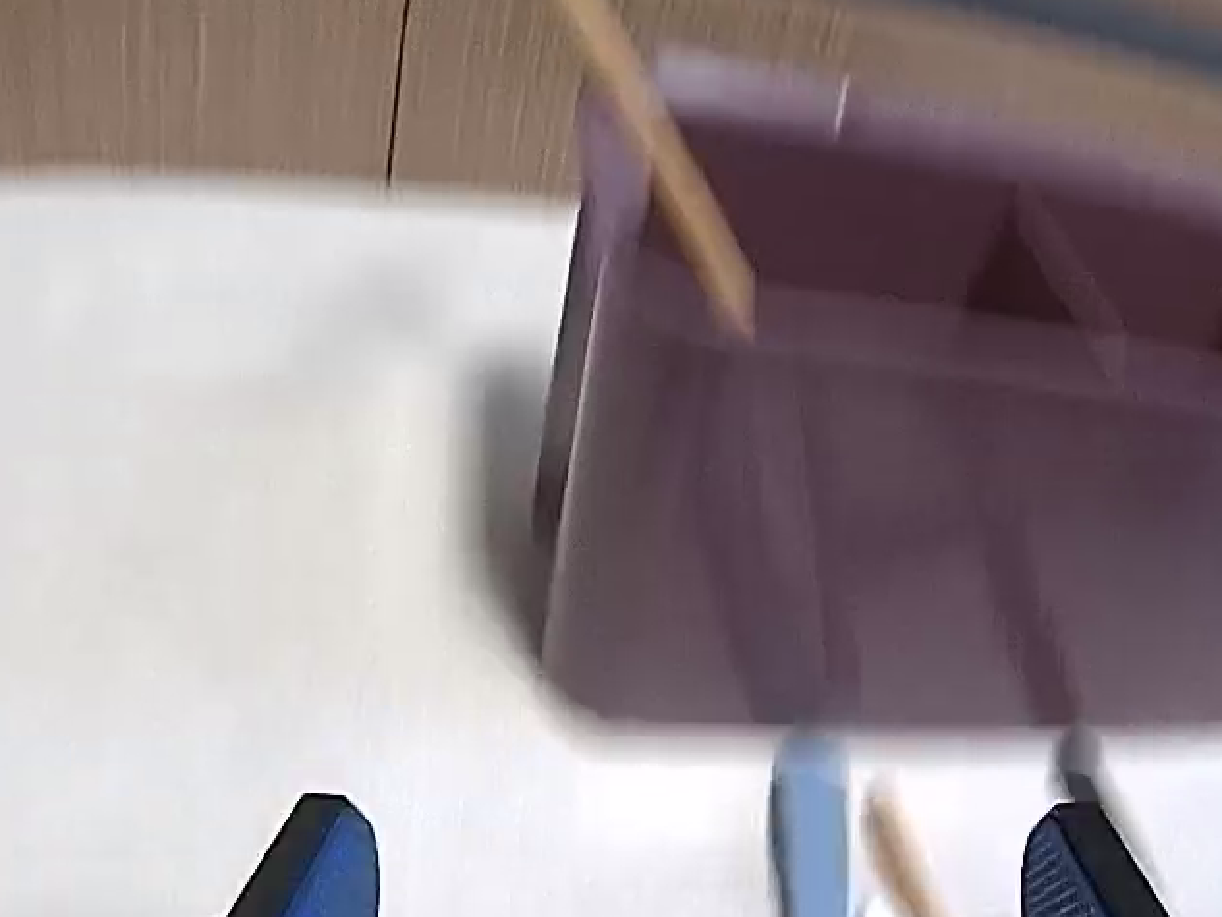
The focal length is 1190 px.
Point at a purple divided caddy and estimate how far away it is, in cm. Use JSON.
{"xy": [1004, 468], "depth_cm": 19.2}
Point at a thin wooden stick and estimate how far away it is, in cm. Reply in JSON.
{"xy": [738, 311], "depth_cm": 16.9}
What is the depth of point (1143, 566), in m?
0.216
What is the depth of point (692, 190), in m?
0.222
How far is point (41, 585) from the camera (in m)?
0.228
